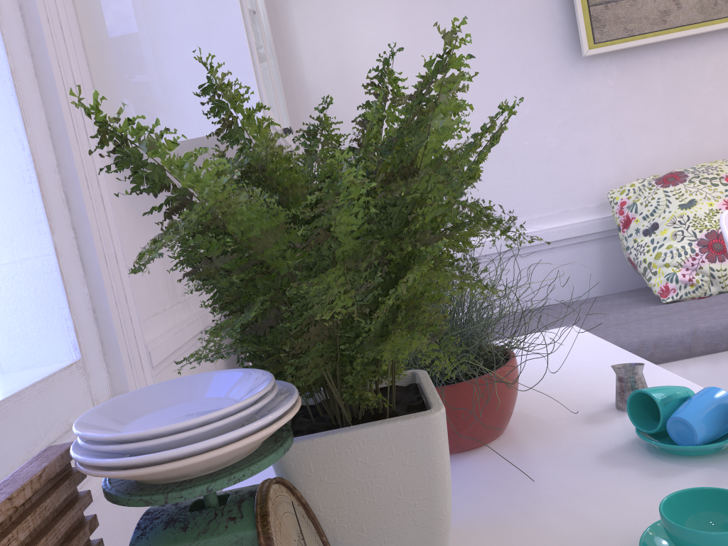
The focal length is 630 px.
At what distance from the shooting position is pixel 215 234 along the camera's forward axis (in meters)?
0.50

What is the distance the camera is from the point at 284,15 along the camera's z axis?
2423 millimetres

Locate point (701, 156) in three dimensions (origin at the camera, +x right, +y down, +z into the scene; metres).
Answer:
(1.34, -0.47, 2.51)

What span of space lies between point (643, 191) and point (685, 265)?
14.2 inches

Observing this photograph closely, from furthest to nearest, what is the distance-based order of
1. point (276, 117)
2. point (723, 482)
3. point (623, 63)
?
point (623, 63)
point (276, 117)
point (723, 482)

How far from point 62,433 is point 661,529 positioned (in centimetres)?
98

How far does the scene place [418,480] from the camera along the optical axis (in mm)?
559

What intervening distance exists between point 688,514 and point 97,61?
4.95ft

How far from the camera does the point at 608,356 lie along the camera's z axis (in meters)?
1.20

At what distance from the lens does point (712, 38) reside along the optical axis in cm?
247

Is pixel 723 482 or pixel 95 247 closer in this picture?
pixel 723 482

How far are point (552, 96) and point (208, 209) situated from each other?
226 cm

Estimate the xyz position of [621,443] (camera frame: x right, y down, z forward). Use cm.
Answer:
(33, 22, 82)

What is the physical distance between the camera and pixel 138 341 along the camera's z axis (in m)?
1.45

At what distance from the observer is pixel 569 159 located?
2.50 m

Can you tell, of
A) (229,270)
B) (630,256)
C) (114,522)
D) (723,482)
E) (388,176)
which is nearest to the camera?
(388,176)

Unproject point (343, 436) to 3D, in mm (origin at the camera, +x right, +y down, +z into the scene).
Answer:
(-18, 142, 549)

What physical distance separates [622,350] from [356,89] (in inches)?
62.9

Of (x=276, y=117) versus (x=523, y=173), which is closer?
(x=276, y=117)

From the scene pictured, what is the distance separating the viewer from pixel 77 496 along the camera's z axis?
0.45 meters

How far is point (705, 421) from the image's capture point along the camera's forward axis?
0.73 meters

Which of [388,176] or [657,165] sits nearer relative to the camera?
[388,176]

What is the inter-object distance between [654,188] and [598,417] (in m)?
1.63
